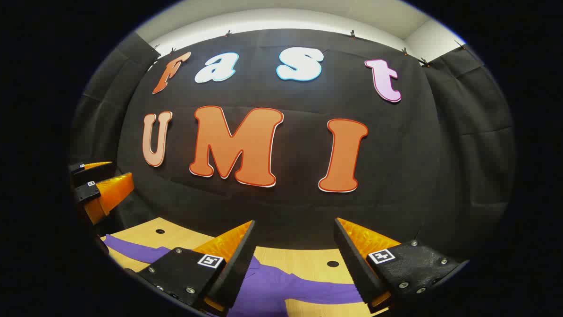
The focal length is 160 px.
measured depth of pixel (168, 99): 54.8 centimeters
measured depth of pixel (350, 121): 47.8 centimeters
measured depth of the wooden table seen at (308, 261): 51.8 centimeters
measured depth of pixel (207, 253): 7.4 centimeters
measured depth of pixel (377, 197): 51.6 centimeters
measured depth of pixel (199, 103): 52.9 centimeters
